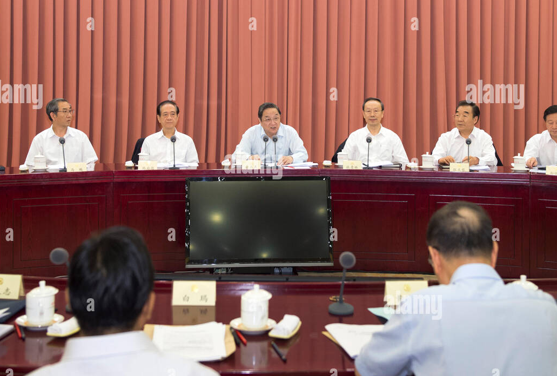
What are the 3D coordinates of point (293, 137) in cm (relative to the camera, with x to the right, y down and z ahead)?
(12, -40, 452)

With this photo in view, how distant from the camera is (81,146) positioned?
4.35m

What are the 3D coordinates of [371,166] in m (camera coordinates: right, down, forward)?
(0.63, -0.14, 3.91)

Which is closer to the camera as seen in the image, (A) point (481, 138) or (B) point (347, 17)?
(A) point (481, 138)

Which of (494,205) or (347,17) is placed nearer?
(494,205)

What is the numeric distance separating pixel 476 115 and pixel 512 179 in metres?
1.14

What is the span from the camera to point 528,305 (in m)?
1.08

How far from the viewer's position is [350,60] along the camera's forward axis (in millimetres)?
5906

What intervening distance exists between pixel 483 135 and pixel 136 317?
4076mm

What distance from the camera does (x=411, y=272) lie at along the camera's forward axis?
3661 millimetres

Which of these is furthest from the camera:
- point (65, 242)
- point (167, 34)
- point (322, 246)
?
point (167, 34)

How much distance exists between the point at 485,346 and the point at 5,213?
9.77 ft

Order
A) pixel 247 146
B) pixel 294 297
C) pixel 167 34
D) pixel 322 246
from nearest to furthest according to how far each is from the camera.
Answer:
1. pixel 294 297
2. pixel 322 246
3. pixel 247 146
4. pixel 167 34

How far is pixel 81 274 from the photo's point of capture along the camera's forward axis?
919mm

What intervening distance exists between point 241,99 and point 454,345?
4.95m

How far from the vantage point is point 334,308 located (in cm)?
153

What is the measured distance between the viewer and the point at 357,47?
5.87 m

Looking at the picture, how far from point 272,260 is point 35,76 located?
3.86 m

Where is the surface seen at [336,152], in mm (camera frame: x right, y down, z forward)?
(458, -283, 4553)

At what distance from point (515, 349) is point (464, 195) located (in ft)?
8.82

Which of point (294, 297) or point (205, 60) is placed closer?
point (294, 297)

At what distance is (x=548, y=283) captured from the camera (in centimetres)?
179

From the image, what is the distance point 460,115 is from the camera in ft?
14.7
